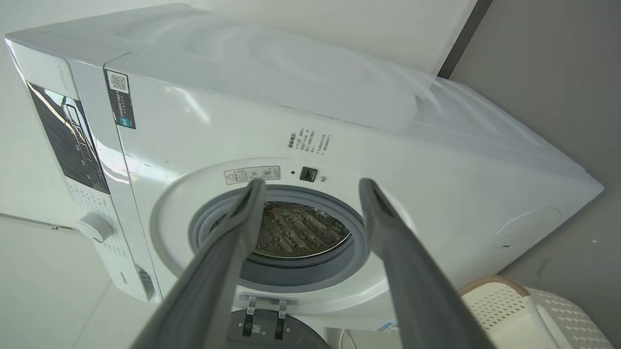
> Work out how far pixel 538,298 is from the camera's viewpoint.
around 327 mm
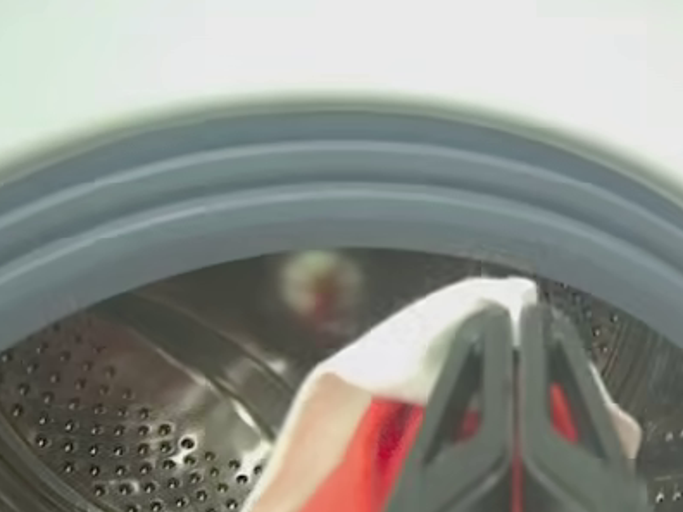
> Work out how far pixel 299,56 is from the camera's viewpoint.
around 194 mm
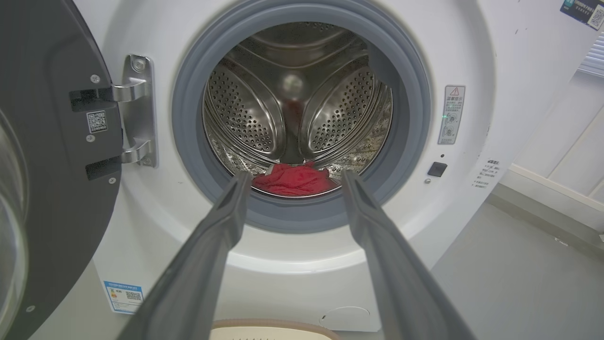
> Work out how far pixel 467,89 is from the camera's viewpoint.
around 293 mm
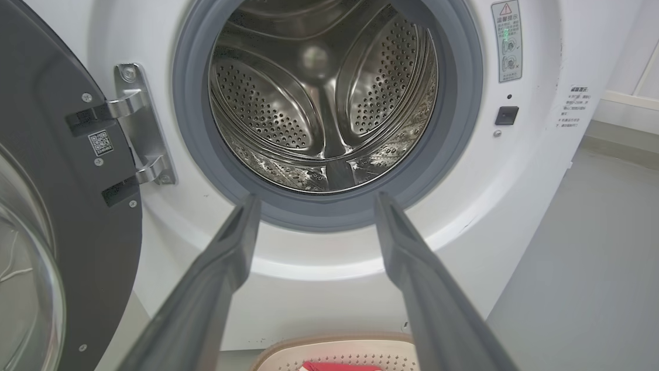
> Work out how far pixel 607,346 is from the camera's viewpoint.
around 585 mm
